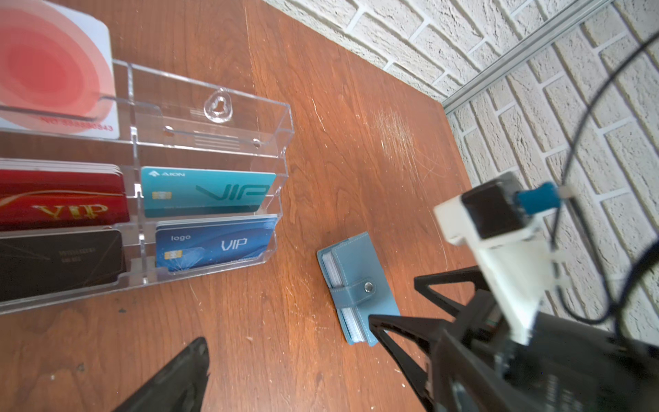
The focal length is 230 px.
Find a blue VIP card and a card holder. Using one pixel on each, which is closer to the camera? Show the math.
Blue VIP card: at (182, 192), depth ≈ 16.2 cm
Card holder: at (348, 262), depth ≈ 26.0 cm
Depths: 16.2 < 26.0
Closer: blue VIP card
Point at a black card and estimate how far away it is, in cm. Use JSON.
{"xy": [49, 263], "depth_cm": 13.3}
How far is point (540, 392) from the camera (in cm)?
13.4
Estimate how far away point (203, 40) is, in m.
0.28
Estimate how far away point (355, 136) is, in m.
0.40
